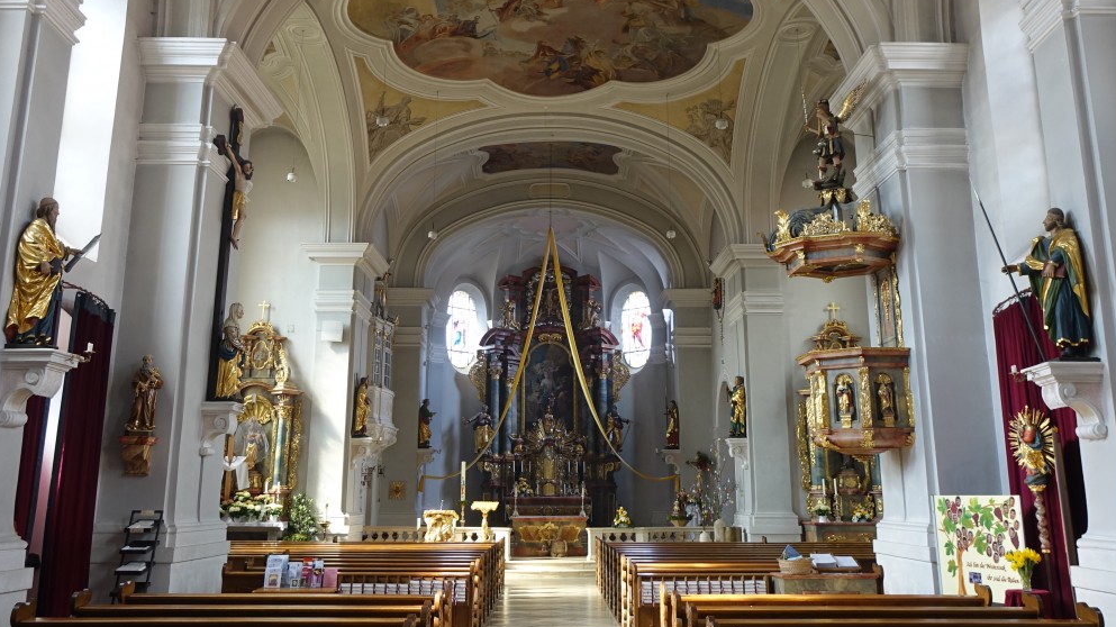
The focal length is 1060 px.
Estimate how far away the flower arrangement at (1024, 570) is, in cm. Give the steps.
Endpoints: (1025, 547), (1025, 590)
True span ≈ 26.9 cm
Span in the image = 590 - 547 = 43 px
Distance = focal length × true span / span in the image = 1060 × 26.9 / 43 = 663.1 cm
